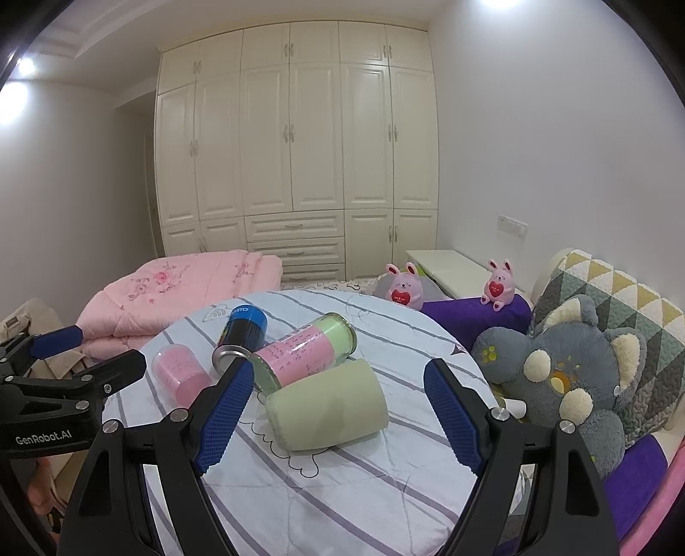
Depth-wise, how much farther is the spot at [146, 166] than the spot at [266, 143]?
0.8 metres.
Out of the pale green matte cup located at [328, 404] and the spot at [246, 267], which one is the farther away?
The spot at [246, 267].
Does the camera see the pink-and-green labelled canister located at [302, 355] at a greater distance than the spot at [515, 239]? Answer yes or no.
No.
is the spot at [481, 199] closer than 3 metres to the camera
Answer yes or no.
Yes.
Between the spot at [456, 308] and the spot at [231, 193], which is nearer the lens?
The spot at [456, 308].
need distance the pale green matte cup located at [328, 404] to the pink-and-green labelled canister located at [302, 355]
0.1 metres.
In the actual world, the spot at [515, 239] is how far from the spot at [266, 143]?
1.8 metres.
